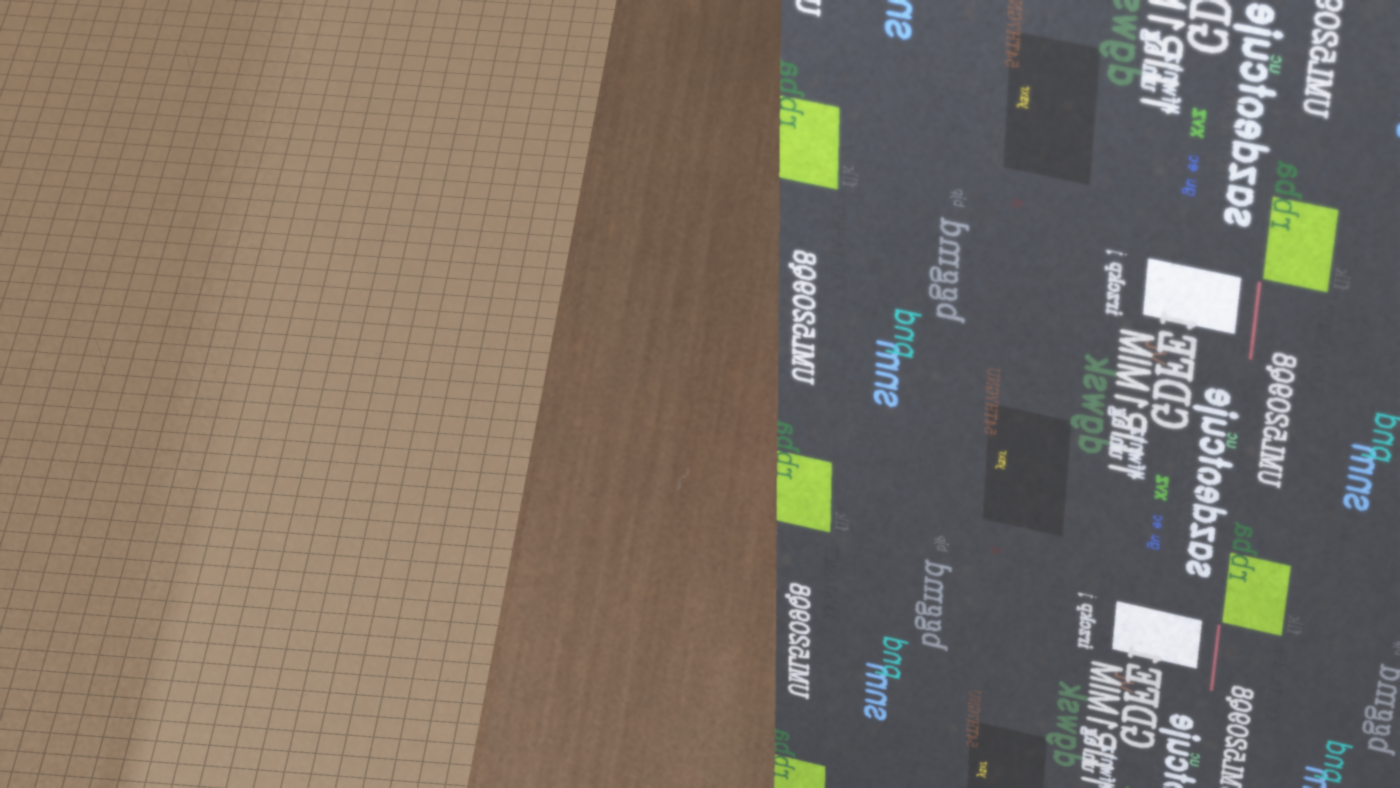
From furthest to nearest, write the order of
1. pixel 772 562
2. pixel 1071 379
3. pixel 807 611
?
pixel 772 562 → pixel 807 611 → pixel 1071 379

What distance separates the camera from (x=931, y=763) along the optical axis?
0.79m

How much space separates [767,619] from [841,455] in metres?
0.16

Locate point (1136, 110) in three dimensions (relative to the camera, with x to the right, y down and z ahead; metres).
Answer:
(0.069, -0.045, 0.666)

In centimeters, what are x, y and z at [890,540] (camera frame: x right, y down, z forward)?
(3.4, 2.6, 75.2)

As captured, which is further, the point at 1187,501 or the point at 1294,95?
the point at 1187,501

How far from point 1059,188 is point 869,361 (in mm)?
57

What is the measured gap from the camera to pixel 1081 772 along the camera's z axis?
77.9 cm

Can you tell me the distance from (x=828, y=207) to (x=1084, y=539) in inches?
3.18

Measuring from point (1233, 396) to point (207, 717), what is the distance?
116.0 centimetres

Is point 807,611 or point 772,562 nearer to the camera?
point 807,611

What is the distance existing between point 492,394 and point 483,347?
3.2 cm

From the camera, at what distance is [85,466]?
1.92 metres

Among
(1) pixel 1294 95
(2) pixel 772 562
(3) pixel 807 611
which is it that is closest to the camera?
(1) pixel 1294 95

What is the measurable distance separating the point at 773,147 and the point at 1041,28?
351 mm

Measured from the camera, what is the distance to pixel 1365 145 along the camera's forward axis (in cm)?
65.6

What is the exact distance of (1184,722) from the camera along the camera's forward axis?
2.496 ft

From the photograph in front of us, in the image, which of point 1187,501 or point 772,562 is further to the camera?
point 772,562

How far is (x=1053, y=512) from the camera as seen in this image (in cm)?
73.4

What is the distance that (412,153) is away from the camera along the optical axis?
207.5 centimetres

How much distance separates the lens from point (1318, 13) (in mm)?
641

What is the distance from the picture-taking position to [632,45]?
103.8cm

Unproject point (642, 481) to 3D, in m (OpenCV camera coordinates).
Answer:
(-0.013, 0.019, 0.930)
